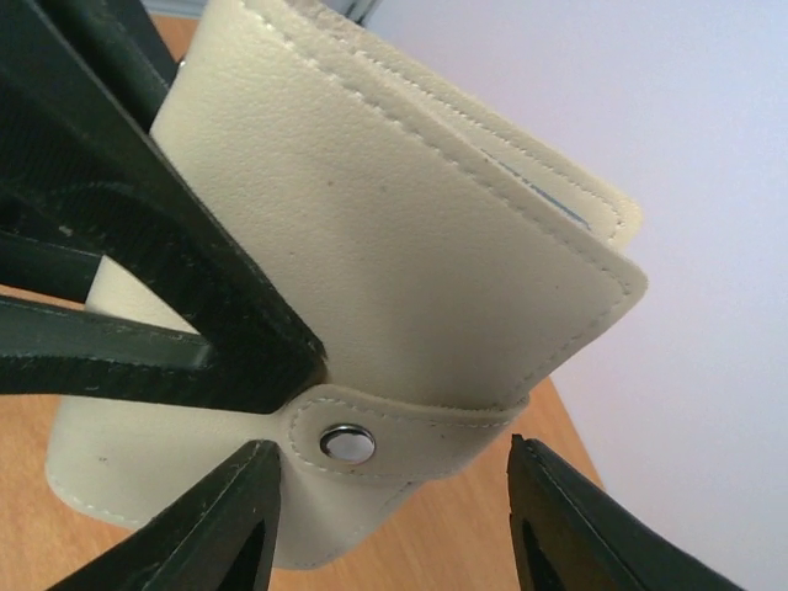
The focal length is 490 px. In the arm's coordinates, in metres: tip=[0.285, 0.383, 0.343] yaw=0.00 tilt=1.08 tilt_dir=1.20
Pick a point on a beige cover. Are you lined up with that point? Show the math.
Beige cover: at (392, 206)
Where the gripper would land, going straight down: (393, 463)
Gap right in the picture ≈ -0.029 m
Gap up in the picture ≈ 0.024 m
Picture right, in the arm's axes = (cos(yaw), sin(yaw)) = (cos(0.00), sin(0.00)) = (1.000, 0.000)
Picture up, in the arm's axes = (-sin(yaw), cos(yaw)) = (0.000, 1.000)
Move = gap right · picture right + gap up · picture up = -0.029 · (1.000, 0.000) + 0.024 · (0.000, 1.000) = (-0.029, 0.024) m
Goal = tip + move = (0.285, 0.383) + (-0.029, 0.024) = (0.256, 0.407) m
Length of the move = √((-0.029)² + 0.024²) = 0.038 m
Lined up (within 0.02 m)? 0.038 ≥ 0.02, so no
